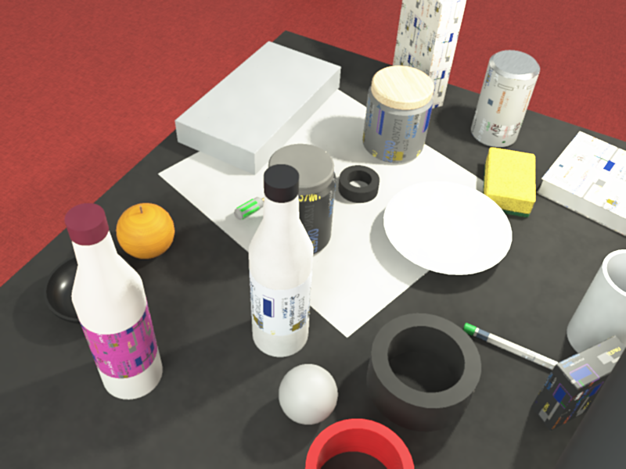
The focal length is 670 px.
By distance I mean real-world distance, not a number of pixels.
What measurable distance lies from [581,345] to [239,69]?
604 millimetres

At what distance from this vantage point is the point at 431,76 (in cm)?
95.6

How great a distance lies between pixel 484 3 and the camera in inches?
98.51

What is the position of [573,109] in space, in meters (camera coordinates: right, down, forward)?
(0.809, -0.391, 2.077)

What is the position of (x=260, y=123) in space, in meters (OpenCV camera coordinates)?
(-0.070, -0.151, 0.904)

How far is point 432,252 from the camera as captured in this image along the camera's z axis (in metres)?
0.805

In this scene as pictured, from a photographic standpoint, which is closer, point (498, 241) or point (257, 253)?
point (257, 253)

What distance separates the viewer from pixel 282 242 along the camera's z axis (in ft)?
1.925

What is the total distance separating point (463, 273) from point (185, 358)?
0.321 meters

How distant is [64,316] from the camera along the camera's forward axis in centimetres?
69.7

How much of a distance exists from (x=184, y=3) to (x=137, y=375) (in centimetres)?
204.7

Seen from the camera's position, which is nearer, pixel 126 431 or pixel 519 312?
pixel 126 431

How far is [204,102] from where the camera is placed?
93.1 cm

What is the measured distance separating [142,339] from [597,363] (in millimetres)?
420

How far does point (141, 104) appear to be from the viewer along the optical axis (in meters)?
2.007

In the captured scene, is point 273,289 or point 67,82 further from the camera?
point 67,82

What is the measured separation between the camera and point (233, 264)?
2.580ft
